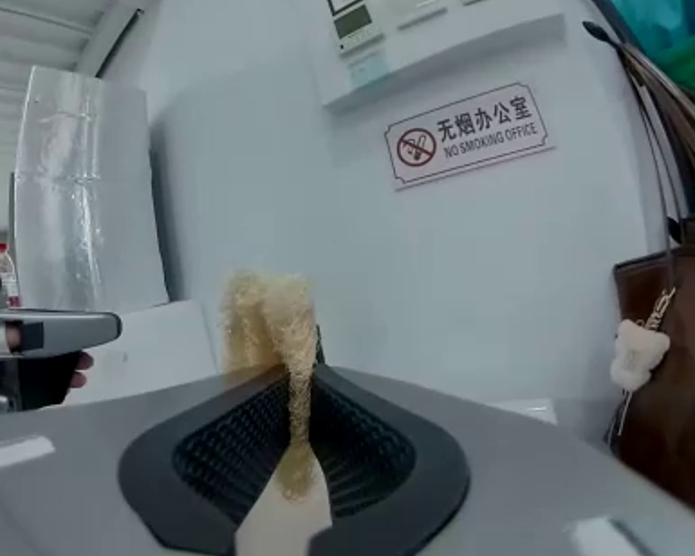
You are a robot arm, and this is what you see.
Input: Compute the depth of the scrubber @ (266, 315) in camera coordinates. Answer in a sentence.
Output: It's roughly 4.2 inches from the lens.
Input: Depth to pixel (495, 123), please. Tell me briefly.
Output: 14.1 inches.
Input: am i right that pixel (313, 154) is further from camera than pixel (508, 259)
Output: yes
